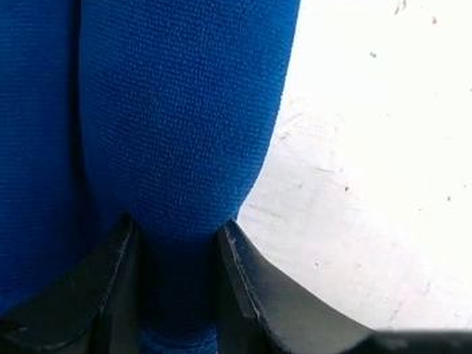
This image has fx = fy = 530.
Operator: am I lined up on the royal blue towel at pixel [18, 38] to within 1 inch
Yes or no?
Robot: no
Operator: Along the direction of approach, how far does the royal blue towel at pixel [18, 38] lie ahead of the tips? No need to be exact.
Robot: 4 centimetres
